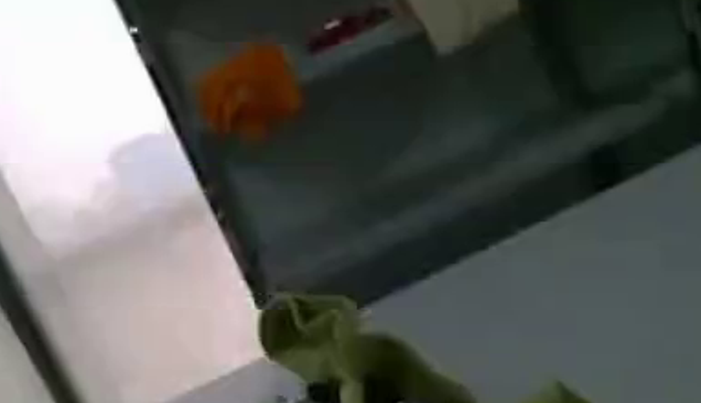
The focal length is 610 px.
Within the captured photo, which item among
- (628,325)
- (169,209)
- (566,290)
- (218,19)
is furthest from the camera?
(169,209)

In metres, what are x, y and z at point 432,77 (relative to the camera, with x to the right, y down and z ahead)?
(0.207, -0.313, 1.583)

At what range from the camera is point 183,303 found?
5.693 feet

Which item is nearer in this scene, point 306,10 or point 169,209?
point 306,10

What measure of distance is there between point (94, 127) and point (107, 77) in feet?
0.457

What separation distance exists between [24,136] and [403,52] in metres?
1.049

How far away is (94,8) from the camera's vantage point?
1610 mm

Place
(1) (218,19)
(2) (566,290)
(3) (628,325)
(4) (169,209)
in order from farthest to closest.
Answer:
(4) (169,209) > (1) (218,19) > (2) (566,290) > (3) (628,325)

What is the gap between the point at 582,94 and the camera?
5.290 ft

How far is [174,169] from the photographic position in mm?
1683

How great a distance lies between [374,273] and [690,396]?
1265mm

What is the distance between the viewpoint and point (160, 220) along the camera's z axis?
1.699 metres

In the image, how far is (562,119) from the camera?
1501 millimetres

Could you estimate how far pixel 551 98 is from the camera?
165.4 cm

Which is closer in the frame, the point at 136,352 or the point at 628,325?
the point at 628,325

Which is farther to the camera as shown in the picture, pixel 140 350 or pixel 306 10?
pixel 140 350

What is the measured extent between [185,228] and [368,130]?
596 millimetres

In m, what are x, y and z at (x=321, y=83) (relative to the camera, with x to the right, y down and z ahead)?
(-0.076, -0.291, 1.523)

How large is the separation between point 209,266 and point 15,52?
779 mm

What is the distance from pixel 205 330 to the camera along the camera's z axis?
175.4 centimetres

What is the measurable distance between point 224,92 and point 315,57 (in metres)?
0.192

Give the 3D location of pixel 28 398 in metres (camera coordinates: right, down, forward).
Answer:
(-0.963, 0.586, 1.705)

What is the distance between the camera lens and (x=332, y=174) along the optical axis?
1.554 m
